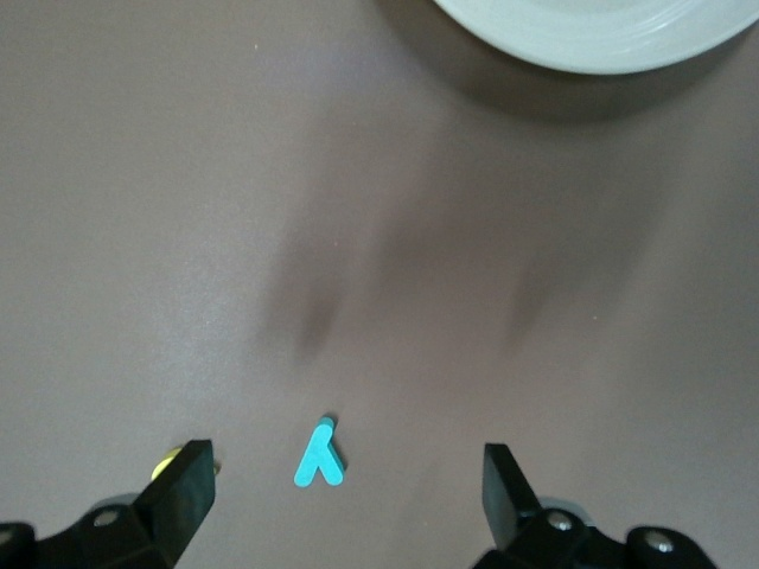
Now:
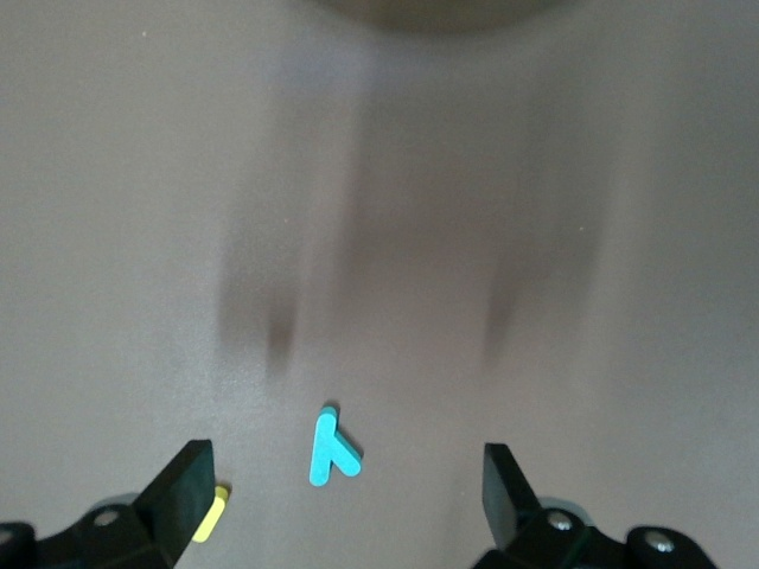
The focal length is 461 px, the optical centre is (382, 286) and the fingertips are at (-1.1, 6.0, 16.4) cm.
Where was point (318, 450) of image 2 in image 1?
[308, 454]
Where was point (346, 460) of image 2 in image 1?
[332, 469]
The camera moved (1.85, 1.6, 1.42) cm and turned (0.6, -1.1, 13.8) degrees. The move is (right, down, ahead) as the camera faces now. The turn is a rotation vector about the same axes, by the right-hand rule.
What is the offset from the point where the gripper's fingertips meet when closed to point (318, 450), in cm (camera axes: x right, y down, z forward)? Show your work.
Match in image 1: (308, 454)
Lens distortion: small
Without the rotation = (308, 454) rotated by (-0.6, 1.1, -13.8) degrees = (360, 471)
Shift in x = 360 - 318 = 42 px
Pixels from centre = 360 - 382 = -22 px
Depth = (focal length · move right - pixels from centre · move ahead) / shift = (461 · 1.85 - (-22) · 1.42) / 42 = (852.85 - (-31.24)) / 42 = 884.09 / 42 = 21.0 cm
Right of the camera = (x - centre x) · depth / focal length = (318 - 382) · 21.0 / 461 = -2.9 cm
Down from the camera = (y - centre y) · depth / focal length = (450 - 286) · 21.0 / 461 = 7.5 cm
From the fingertips = (right, down, depth) - fingertips = (-2.9, 7.5, 21.0) - (-1.1, 6.0, 16.4) = (-1.8, 1.5, 4.6) cm
Is that point where the fingertips would close? no
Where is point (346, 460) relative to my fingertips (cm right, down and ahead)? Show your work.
Match in image 1: (332, 469)
Lens distortion: small
Without the rotation = (332, 469) rotated by (-0.6, 1.1, -13.8) degrees = (386, 480)
Shift in x = 386 - 346 = 40 px
Pixels from centre = 386 - 382 = 4 px
Depth = (focal length · move right - pixels from centre · move ahead) / shift = (461 · 1.85 - 4 · 1.42) / 40 = (852.85 - 5.68) / 40 = 847.17 / 40 = 21.2 cm
Right of the camera = (x - centre x) · depth / focal length = (346 - 382) · 21.2 / 461 = -1.7 cm
Down from the camera = (y - centre y) · depth / focal length = (460 - 286) · 21.2 / 461 = 8.0 cm
From the fingertips = (right, down, depth) - fingertips = (-1.7, 8.0, 21.2) - (-1.1, 6.0, 16.4) = (-0.6, 2.0, 4.8) cm
Is that point where the fingertips would close? no
